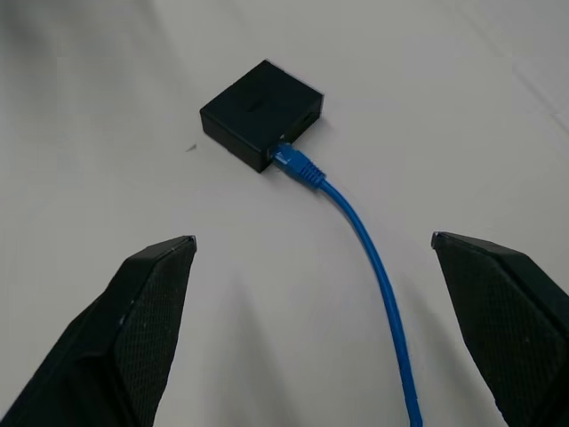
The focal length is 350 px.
What's the as-the-crow-flies distance from the box near [261, 112] to point [515, 406] (millimetres)? Answer: 155 millimetres
What's the depth to the box near [261, 112] (millimetres)? Answer: 182 millimetres
Quick one: depth of the blue plug near [295, 165] (millimetres)? Answer: 173 millimetres
So how far is point [491, 245] from the blue plug near [295, 165] (millimetres)? Answer: 104 millimetres
Relative to the camera, is point [401, 406] nearer than point [515, 406]? Answer: no
Could you estimate how far point [241, 310] is from the camera (millimetres)? Answer: 150 millimetres
Does point [491, 245] fall at a range of less than 140 millimetres from the camera? Answer: yes
Work out how far point [528, 374] is from the camera's viewpoint. (Unit: millimetres) Answer: 64 millimetres
